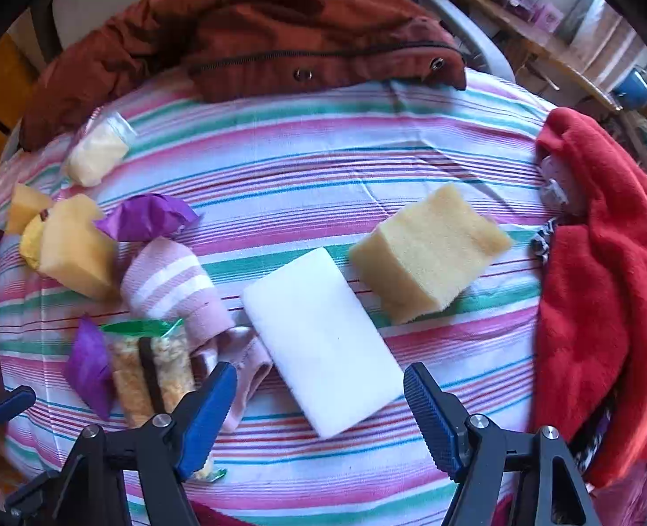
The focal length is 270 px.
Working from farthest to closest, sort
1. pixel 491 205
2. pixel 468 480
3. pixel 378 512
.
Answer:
pixel 491 205 > pixel 378 512 > pixel 468 480

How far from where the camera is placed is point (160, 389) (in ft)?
0.36

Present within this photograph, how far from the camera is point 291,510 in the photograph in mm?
121

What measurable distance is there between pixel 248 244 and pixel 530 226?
0.773 feet

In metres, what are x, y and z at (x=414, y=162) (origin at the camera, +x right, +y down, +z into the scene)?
(0.072, -0.081, 0.197)

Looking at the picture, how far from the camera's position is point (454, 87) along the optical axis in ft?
0.70

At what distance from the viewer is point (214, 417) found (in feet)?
0.26

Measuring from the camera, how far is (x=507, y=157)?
0.680 feet

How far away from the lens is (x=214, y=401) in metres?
0.08

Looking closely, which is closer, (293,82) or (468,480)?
(468,480)

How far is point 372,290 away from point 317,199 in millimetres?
73

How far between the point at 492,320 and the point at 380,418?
10.5 cm

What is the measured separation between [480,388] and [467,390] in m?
0.01

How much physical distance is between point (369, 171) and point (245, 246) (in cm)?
10.5

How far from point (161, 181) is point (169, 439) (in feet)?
0.65

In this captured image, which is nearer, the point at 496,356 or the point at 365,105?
the point at 496,356

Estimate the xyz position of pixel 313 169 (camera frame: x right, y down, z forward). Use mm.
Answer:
(-7, -69, 192)

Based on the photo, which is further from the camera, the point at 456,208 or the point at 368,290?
the point at 368,290

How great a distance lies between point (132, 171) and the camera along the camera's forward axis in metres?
0.19

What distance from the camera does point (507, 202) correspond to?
194 millimetres

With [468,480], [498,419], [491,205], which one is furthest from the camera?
[491,205]

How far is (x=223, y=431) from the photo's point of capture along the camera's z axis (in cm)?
13.7

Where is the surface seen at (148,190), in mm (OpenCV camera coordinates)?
(-143, -64, 185)
